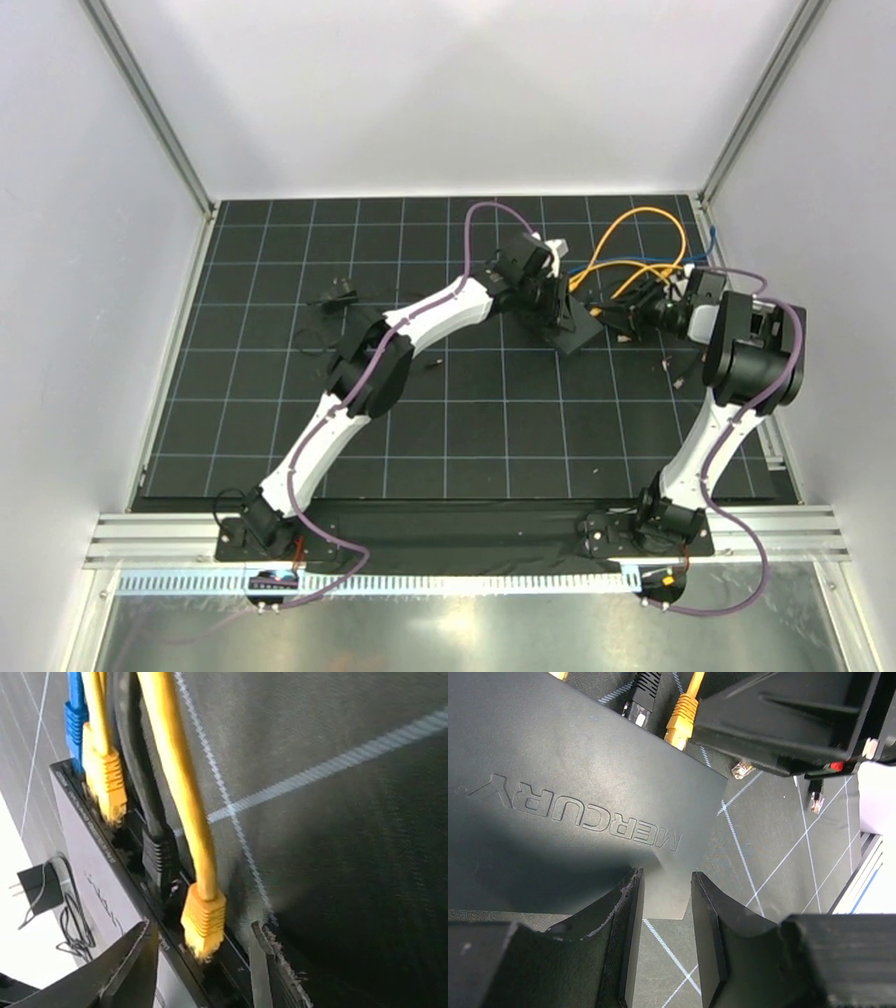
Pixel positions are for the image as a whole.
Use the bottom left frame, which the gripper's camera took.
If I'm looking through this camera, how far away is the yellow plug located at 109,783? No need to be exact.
19 centimeters
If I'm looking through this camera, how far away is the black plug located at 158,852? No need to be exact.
16 centimeters
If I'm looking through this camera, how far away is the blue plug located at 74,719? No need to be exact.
20 centimeters
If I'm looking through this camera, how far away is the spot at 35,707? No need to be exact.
32 centimeters
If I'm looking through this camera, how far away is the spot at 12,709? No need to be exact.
41 centimeters
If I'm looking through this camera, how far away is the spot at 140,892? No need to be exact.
18 centimeters
